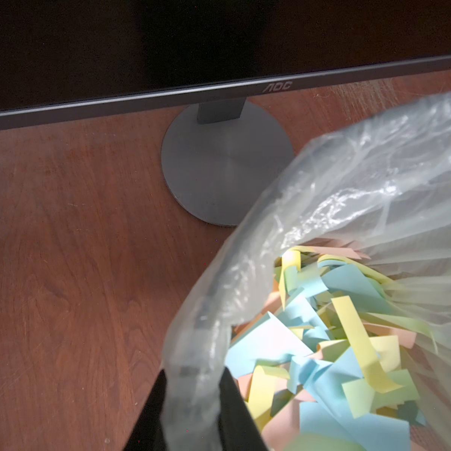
the bin liner at (x=387, y=175) less than 6 centimetres from the end effector fingertips
nope
